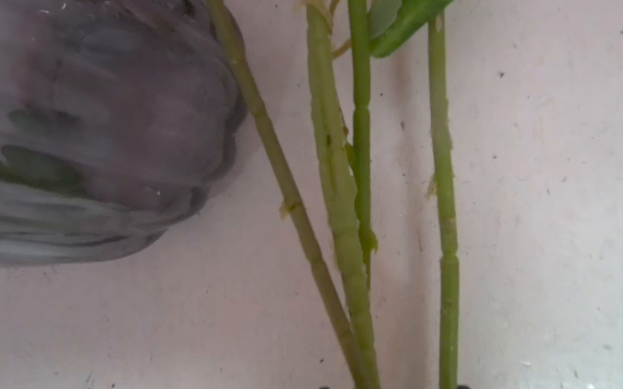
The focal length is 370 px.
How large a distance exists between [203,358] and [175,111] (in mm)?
82

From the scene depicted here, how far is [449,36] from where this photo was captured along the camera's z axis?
120mm

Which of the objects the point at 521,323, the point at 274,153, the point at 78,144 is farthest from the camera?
the point at 274,153

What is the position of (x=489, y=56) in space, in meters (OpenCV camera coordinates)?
(0.059, -0.043, 0.115)

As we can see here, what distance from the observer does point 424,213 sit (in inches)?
4.69

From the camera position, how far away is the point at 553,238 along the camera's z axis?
106mm

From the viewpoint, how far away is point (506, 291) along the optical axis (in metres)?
0.11

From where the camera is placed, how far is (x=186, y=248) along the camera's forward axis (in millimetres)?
144

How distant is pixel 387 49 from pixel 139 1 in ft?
0.19

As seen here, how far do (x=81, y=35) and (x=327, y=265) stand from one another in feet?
0.28

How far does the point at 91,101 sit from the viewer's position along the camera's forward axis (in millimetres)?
85

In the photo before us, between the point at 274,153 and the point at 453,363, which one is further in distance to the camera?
the point at 274,153

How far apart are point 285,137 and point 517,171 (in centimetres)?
7.9

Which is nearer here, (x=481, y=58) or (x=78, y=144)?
(x=78, y=144)

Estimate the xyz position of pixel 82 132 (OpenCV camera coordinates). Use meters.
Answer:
(-0.044, -0.011, 0.085)

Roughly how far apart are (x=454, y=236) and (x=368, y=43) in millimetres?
61

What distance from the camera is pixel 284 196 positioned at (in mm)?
134

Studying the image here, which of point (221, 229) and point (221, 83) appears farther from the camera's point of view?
point (221, 229)

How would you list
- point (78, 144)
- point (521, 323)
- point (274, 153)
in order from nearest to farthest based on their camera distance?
point (78, 144) < point (521, 323) < point (274, 153)

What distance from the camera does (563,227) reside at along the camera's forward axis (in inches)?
4.14

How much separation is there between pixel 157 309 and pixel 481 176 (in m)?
0.12

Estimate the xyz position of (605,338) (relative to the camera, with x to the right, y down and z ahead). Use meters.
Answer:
(0.091, 0.042, 0.100)

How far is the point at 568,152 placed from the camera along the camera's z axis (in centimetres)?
10.6
